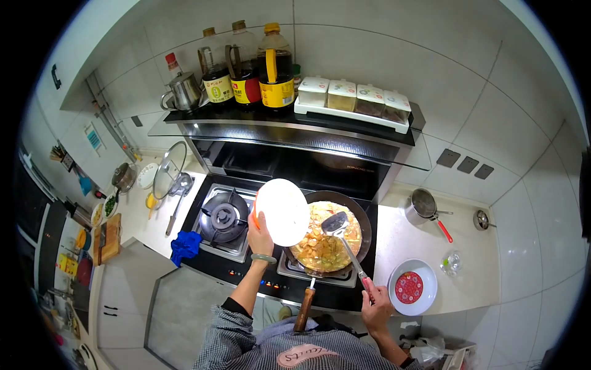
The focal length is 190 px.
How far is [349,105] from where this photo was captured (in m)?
0.429

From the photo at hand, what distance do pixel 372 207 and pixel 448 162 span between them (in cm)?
40.7

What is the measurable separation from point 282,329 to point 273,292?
15.3 cm

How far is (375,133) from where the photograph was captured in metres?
0.467

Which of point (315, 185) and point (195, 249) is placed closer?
point (195, 249)

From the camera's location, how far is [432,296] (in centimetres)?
55.8

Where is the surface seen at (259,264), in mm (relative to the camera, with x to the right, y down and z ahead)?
(-112, 166, 426)

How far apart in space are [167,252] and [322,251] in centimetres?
71.7

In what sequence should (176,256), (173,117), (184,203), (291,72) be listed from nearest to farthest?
(291,72) → (173,117) → (176,256) → (184,203)

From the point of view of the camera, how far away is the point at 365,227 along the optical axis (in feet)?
2.195

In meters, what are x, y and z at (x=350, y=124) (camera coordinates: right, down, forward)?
(0.119, -0.186, 0.468)

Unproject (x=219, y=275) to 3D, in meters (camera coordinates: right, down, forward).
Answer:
(-0.359, 0.337, 0.680)

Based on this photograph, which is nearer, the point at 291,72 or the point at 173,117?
the point at 291,72

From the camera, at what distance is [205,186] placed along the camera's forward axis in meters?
0.917

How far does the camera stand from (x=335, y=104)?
1.434ft

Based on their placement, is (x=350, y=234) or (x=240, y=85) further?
(x=350, y=234)

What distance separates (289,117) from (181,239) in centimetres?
70.2

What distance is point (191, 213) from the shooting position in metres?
0.811

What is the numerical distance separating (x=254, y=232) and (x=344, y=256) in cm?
34.3

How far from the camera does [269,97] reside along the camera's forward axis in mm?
429

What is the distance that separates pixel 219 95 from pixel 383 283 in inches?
34.84

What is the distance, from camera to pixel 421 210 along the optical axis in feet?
2.495

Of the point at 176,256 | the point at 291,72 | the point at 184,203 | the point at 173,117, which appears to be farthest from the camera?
the point at 184,203
